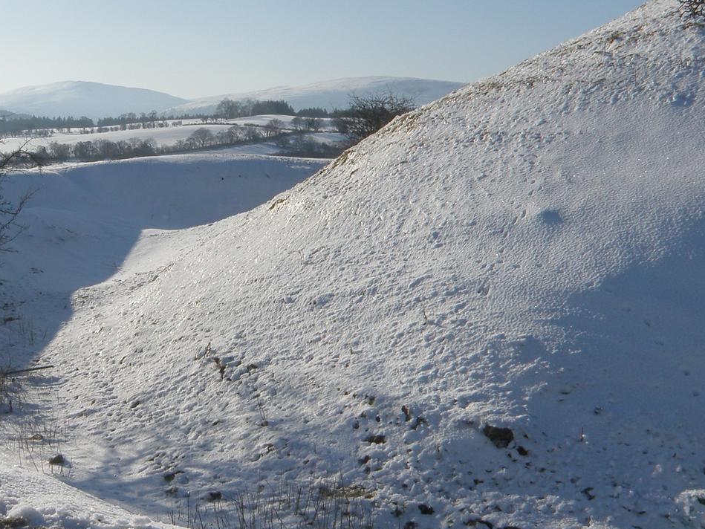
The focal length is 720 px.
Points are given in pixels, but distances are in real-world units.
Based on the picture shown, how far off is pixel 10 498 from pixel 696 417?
841 cm

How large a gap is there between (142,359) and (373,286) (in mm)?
4934

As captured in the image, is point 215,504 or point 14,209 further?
point 14,209

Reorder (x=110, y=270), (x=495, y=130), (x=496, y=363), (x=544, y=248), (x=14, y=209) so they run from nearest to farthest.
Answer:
(x=496, y=363) → (x=544, y=248) → (x=495, y=130) → (x=110, y=270) → (x=14, y=209)

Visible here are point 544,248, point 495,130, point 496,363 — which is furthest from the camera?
point 495,130

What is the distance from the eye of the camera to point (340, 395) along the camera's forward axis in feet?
37.0

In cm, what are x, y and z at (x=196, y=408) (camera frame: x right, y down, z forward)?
(-269, 245, 1201)

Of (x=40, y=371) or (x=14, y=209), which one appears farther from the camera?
(x=14, y=209)

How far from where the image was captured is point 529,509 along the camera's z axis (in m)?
9.06

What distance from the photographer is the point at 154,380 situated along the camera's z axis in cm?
1323

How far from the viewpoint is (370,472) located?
9.83 metres

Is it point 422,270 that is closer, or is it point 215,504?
point 215,504

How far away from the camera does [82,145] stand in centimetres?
6371

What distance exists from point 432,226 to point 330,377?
4.82 meters

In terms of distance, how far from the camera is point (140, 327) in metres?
16.0

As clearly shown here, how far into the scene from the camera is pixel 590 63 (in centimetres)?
2015

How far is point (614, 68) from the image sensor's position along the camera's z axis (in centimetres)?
1932

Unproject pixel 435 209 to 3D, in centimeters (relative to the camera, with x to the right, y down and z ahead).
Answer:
(167, -116, 1591)

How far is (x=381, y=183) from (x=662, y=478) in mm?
10296

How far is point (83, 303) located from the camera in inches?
795

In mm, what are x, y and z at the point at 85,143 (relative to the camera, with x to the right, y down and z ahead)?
(-28394, -12867, 72710)

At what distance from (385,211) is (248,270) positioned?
11.1ft

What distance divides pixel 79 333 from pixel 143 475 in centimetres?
797
